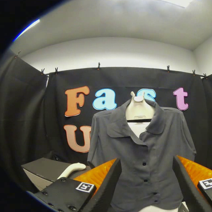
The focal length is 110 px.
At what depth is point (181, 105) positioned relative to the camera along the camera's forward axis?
0.96 meters

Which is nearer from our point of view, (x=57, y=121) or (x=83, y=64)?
(x=57, y=121)

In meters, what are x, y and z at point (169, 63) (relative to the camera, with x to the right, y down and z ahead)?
(1.023, -0.902, 1.555)

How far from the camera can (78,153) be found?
3.507 ft

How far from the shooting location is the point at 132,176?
0.34 m

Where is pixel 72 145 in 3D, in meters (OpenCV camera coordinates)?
(-0.407, 0.467, 1.101)

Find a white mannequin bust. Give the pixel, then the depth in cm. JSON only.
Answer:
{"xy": [139, 111], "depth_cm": 43.6}

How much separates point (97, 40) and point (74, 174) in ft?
7.55

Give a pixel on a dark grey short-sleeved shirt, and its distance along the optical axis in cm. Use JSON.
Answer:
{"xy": [143, 150], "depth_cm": 36.3}

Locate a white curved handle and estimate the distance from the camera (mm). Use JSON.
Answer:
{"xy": [73, 169], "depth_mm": 537}

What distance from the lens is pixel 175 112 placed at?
39.7 centimetres

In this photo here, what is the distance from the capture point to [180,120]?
1.241ft

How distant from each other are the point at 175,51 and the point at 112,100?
179.2cm

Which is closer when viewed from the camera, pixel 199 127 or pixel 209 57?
pixel 199 127

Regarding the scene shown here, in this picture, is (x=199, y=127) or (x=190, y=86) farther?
(x=190, y=86)

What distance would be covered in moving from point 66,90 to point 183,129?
125.5 cm

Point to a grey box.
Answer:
(43, 170)

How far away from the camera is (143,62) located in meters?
1.59

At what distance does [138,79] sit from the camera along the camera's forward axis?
1137 mm

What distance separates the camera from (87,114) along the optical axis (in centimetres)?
113.9

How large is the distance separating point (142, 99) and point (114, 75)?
33.86 inches
